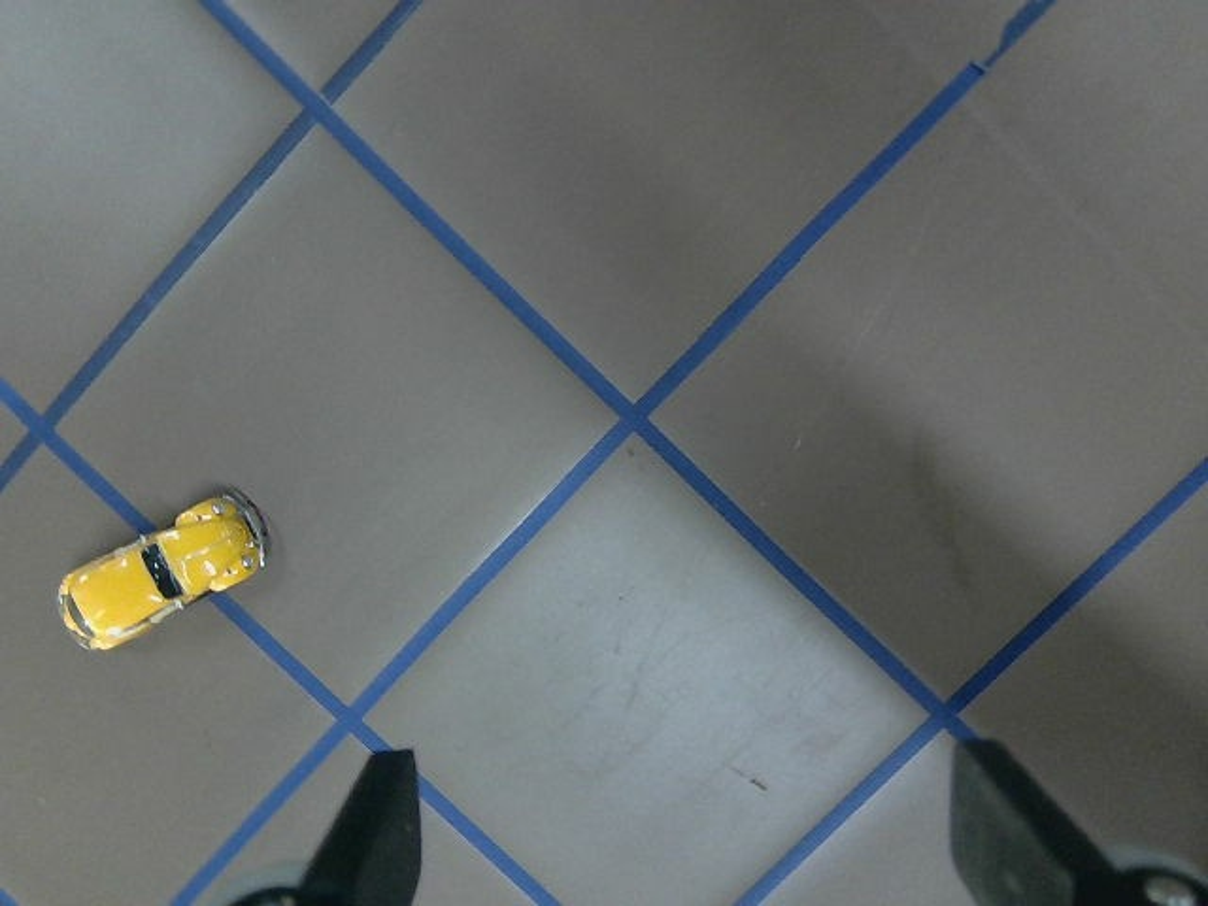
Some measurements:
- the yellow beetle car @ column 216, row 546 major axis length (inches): 5
